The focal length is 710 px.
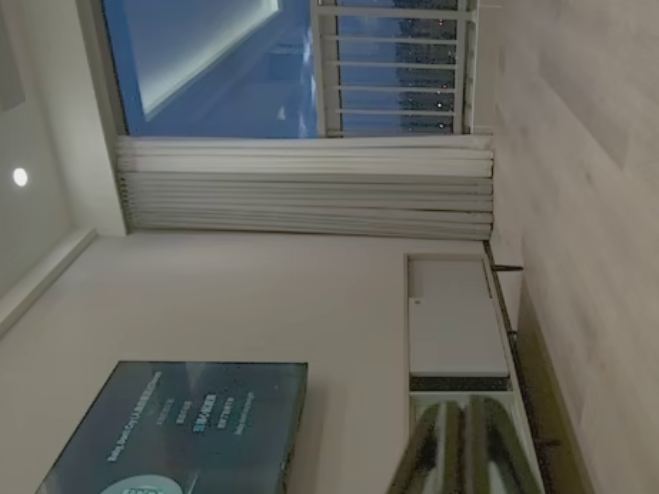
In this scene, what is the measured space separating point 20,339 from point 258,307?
104.1 centimetres

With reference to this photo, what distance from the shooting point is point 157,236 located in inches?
176.05

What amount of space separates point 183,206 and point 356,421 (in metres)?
2.20

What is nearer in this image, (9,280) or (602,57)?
(602,57)

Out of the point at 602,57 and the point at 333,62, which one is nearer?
the point at 602,57

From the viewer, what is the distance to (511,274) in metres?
3.34

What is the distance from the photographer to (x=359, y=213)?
4.20 m

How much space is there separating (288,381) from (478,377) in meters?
0.85

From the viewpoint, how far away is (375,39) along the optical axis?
14.020 feet

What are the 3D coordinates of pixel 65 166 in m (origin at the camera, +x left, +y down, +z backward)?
(1.490, -0.445, -4.506)

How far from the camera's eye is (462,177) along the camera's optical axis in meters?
4.04

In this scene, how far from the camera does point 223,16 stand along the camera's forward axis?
442.3 cm

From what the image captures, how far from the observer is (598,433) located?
1793 mm

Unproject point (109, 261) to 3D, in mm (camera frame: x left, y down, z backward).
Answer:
(1176, 102, -4196)

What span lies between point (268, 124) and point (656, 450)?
139.69 inches

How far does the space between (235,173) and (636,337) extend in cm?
309.1

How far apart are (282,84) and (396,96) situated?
686 millimetres

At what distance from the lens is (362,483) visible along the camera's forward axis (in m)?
2.27

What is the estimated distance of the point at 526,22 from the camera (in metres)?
3.02

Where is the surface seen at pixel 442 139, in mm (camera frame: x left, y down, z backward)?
(-663, -614, -4145)
